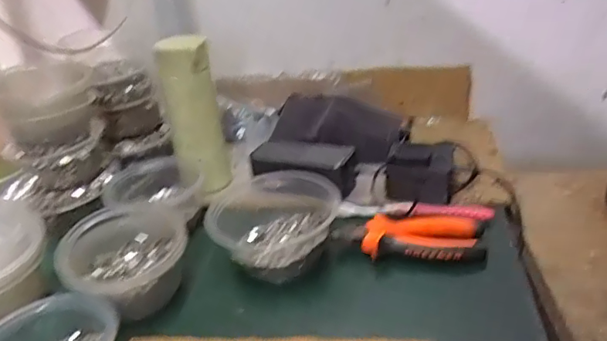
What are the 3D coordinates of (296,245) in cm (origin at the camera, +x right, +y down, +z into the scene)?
(-0.7, 7.1, 49.3)

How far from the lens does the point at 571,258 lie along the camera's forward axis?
518mm

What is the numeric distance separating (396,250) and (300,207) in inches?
5.95

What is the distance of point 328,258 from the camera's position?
53.9 cm

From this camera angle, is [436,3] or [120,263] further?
[436,3]

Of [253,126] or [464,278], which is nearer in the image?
[464,278]

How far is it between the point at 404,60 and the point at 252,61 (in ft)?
0.870

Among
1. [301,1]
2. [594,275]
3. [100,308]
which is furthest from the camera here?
[301,1]

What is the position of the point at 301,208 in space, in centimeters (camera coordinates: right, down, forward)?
(-0.2, 4.7, 63.3)

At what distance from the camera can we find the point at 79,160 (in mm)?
606

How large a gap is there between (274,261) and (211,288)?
0.081 meters

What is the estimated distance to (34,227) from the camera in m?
0.546

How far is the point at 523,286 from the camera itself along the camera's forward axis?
1.585ft

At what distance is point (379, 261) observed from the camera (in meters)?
0.524

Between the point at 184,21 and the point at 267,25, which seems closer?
the point at 184,21

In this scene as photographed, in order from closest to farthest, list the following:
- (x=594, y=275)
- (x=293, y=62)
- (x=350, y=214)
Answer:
1. (x=594, y=275)
2. (x=350, y=214)
3. (x=293, y=62)

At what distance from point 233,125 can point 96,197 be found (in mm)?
260

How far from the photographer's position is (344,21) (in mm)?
801

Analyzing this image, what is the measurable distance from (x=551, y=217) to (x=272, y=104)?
434 millimetres

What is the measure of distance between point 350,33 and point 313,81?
10.4 cm

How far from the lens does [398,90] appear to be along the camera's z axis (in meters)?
0.785

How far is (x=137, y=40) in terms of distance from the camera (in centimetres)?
69.6

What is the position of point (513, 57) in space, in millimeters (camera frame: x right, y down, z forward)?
(300, -162, 744)
